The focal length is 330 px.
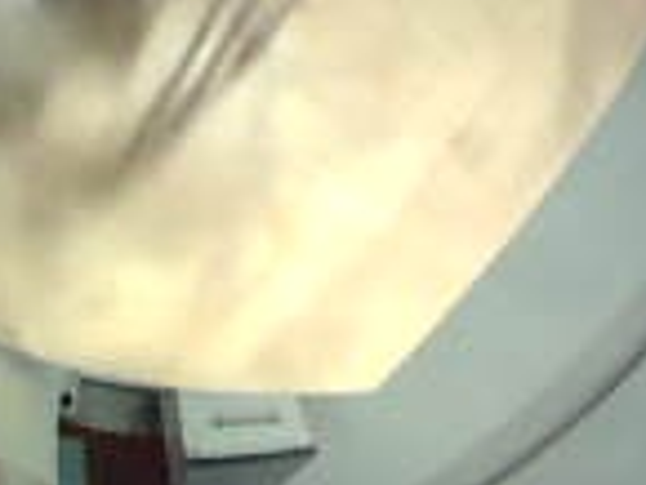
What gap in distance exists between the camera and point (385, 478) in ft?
2.78

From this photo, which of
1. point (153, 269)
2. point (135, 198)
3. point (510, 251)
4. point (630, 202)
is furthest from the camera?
point (510, 251)

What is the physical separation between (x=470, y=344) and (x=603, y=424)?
0.34 meters

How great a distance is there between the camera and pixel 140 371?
226mm

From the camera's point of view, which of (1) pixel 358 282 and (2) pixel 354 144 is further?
(1) pixel 358 282

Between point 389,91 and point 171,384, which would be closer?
point 389,91

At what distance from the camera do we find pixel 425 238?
22.9 cm

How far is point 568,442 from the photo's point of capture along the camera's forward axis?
50.3 cm

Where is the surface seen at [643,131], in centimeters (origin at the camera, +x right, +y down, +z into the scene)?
(64.7, -20.5, 45.2)

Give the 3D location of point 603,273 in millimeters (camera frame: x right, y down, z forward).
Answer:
(535, 85, 510)

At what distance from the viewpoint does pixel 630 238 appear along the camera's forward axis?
0.47 meters

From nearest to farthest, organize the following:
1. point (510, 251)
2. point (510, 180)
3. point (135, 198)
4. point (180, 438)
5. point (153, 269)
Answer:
point (135, 198)
point (153, 269)
point (510, 180)
point (510, 251)
point (180, 438)

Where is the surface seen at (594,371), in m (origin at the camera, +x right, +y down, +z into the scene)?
(0.499, 0.278, 0.497)

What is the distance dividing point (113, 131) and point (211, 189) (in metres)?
0.05

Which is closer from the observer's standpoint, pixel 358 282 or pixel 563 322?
pixel 358 282

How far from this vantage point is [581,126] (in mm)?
212

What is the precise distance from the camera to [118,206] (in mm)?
149

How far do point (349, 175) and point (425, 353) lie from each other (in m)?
0.76

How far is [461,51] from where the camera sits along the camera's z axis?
0.477 feet

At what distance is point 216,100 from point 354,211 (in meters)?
0.10

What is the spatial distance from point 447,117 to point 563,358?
0.64m

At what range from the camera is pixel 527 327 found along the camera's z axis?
624 mm
